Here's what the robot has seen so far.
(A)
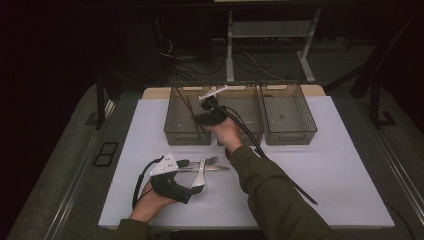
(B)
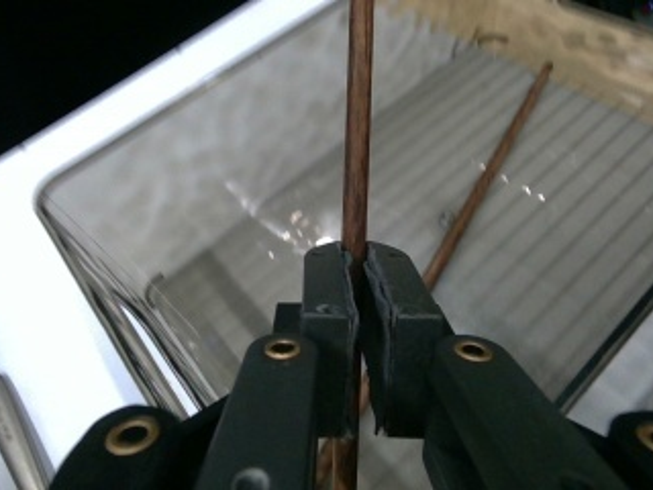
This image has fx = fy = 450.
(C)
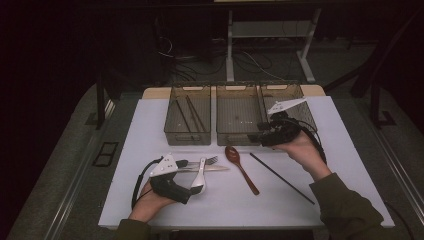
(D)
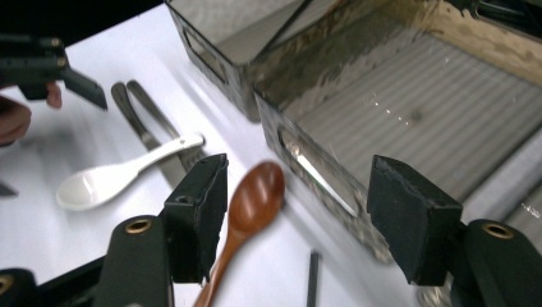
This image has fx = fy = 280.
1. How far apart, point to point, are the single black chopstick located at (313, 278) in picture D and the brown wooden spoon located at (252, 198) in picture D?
0.074 m.
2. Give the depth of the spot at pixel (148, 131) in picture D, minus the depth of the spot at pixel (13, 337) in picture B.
0.091 m.
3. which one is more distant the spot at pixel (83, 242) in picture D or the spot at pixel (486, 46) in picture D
The spot at pixel (486, 46) in picture D.
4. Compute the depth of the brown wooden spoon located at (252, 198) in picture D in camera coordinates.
0.222 m.
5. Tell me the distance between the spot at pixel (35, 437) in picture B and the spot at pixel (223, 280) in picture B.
0.101 m.
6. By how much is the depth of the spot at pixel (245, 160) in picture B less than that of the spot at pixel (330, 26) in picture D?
0.046 m.
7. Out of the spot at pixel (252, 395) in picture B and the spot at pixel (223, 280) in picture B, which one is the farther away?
The spot at pixel (223, 280) in picture B.
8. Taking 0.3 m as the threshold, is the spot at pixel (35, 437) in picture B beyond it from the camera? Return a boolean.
False
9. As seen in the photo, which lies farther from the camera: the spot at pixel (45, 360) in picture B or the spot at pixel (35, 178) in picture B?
The spot at pixel (35, 178) in picture B.
